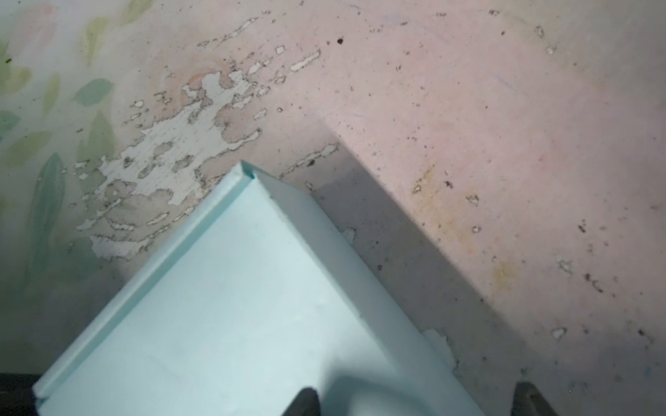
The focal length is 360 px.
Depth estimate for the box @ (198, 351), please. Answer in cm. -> 12.2 cm
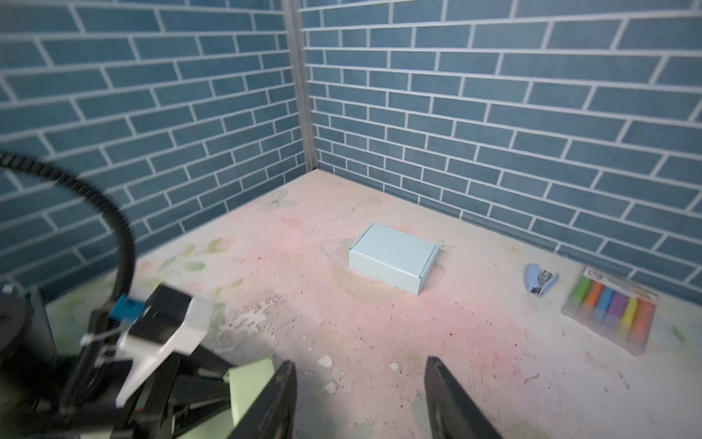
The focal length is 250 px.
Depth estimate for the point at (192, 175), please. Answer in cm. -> 64.9 cm
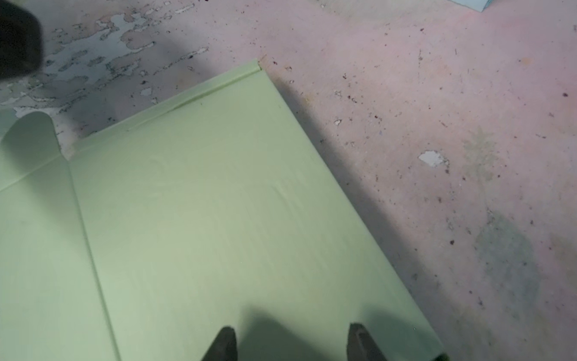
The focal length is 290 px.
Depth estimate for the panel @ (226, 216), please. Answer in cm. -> 12.3 cm
